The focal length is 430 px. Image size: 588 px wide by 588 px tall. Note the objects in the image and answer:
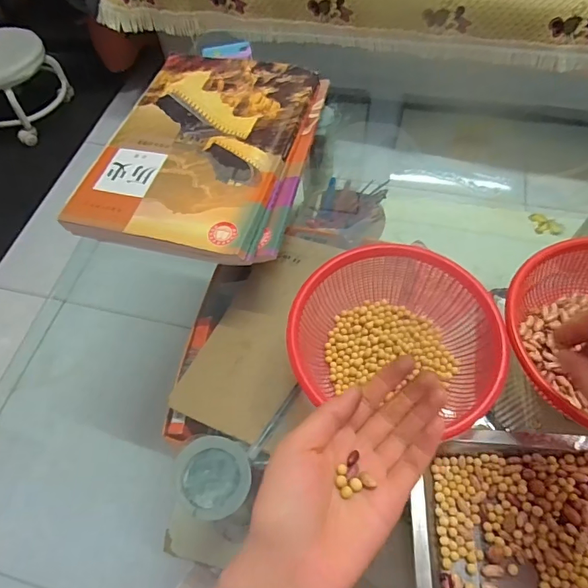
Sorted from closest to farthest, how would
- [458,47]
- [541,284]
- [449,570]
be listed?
[449,570] → [541,284] → [458,47]

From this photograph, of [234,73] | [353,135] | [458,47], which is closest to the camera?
[234,73]

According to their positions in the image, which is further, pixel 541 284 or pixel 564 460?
pixel 541 284

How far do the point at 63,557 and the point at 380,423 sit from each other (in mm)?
722

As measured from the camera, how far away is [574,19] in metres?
0.791

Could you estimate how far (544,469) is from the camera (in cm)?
32.8

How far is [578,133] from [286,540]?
1.791 m

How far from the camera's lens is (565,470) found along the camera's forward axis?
1.074ft

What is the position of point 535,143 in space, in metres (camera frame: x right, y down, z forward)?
(0.935, -0.585, 1.682)

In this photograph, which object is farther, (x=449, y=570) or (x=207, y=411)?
(x=207, y=411)

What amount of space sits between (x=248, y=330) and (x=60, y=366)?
1.933ft

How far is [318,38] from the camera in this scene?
3.174 ft

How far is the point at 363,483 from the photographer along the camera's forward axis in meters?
0.259

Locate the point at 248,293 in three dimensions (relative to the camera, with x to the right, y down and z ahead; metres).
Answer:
(-0.053, -0.001, 0.511)

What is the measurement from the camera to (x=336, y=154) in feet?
6.242

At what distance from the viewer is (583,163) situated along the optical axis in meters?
1.580

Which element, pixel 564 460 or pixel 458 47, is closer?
pixel 564 460

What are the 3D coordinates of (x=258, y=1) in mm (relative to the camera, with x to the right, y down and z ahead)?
(-76, -625, 929)

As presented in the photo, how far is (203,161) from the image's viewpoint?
47.6 centimetres

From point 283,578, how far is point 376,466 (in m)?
0.086

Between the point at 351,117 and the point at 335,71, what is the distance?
21.6 centimetres

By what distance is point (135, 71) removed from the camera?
3.976 ft

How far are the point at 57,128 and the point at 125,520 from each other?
120.4cm
